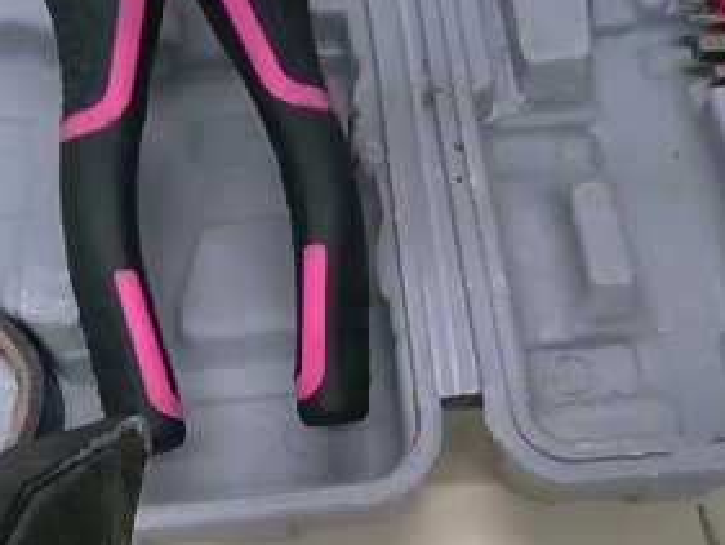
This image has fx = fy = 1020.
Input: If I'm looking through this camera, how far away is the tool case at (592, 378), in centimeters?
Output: 19.4 cm
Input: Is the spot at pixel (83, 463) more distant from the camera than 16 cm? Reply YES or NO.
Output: NO
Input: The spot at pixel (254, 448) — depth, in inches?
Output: 7.4 in
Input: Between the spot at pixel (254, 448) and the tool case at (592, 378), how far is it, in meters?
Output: 0.066 m
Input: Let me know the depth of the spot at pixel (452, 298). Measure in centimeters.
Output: 18.5 cm
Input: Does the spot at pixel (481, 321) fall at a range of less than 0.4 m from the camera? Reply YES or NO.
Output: YES
